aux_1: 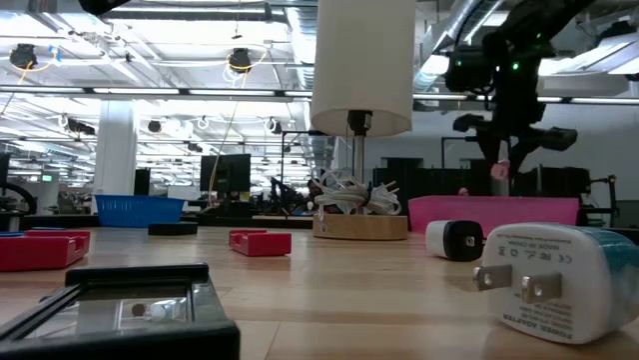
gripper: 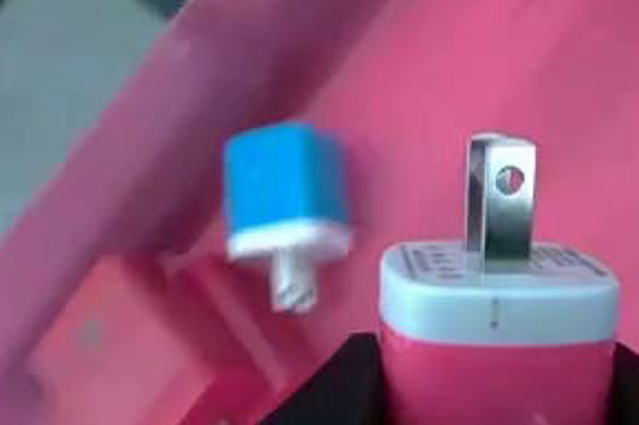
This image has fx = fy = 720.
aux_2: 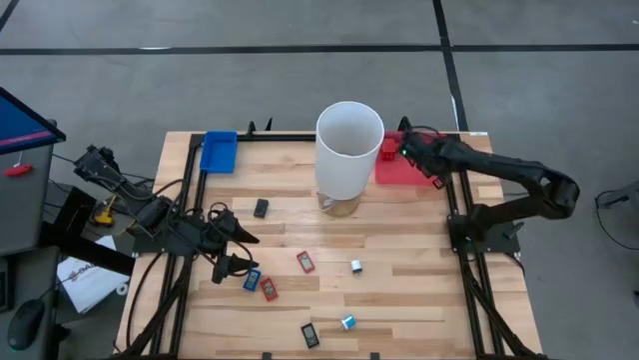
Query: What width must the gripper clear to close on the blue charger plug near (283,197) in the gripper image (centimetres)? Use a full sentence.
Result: The estimated width of the blue charger plug near (283,197) in the gripper image is 3.9 centimetres.
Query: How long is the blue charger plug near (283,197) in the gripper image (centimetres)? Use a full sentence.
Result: Measured end to end, the blue charger plug near (283,197) in the gripper image is approximately 6.0 centimetres.
